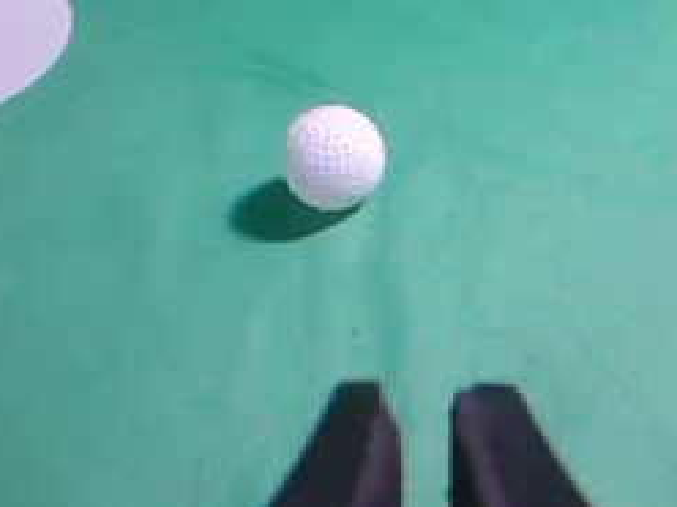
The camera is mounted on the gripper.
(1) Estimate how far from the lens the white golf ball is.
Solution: Roughly 49.9cm
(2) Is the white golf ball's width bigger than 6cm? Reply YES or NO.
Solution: NO
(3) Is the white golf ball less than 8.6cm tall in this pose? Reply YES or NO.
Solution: YES
